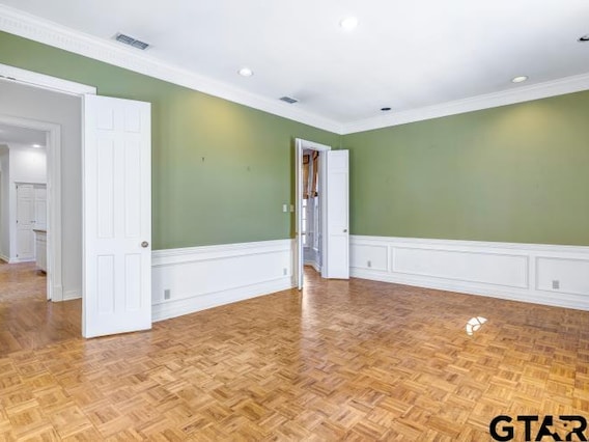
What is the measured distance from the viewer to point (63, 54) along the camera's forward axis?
3.23 metres

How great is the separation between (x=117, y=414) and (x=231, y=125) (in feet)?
11.9

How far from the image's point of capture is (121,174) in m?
3.43

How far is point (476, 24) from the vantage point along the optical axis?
3.05 m

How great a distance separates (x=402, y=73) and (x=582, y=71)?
217cm

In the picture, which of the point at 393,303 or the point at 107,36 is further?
the point at 393,303

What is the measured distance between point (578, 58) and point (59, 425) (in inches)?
226

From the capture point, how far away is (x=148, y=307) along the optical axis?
361 cm

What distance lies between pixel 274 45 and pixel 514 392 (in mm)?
3655

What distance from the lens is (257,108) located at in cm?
502

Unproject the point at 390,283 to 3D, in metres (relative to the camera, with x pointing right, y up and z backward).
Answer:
(1.67, -1.09, -5.87)

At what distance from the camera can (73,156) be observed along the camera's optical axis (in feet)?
16.2

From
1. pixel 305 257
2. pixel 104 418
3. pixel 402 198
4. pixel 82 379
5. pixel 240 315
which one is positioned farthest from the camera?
pixel 305 257

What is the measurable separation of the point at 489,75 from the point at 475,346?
323cm

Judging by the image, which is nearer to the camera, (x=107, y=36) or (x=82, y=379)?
(x=82, y=379)

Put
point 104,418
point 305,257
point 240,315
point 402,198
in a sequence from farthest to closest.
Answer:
point 305,257
point 402,198
point 240,315
point 104,418

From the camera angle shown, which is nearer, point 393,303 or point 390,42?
point 390,42

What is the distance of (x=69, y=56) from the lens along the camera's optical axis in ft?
10.7

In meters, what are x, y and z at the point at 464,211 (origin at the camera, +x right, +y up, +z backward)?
(2.65, 0.15, -5.24)

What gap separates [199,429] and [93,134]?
9.20ft

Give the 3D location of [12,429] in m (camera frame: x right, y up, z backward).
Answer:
(-1.62, -1.20, -1.97)

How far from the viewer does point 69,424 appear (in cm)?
201

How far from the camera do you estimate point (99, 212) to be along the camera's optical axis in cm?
333
